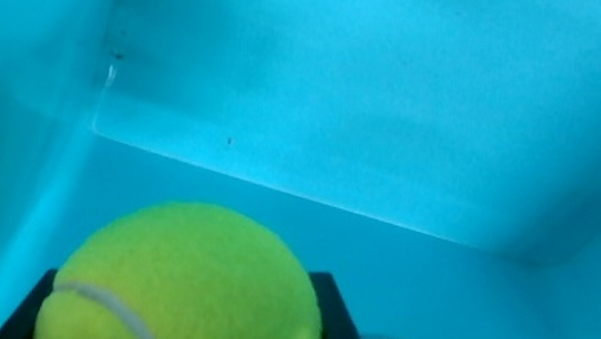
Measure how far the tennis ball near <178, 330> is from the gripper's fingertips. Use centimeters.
5.3cm
